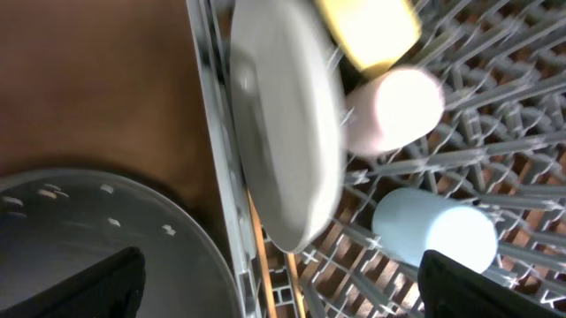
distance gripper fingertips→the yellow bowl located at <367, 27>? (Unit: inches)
7.9in.

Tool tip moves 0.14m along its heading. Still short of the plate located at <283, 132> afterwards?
No.

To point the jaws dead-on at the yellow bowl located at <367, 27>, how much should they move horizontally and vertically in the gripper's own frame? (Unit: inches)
Right: 2.6in, up: 2.8in.

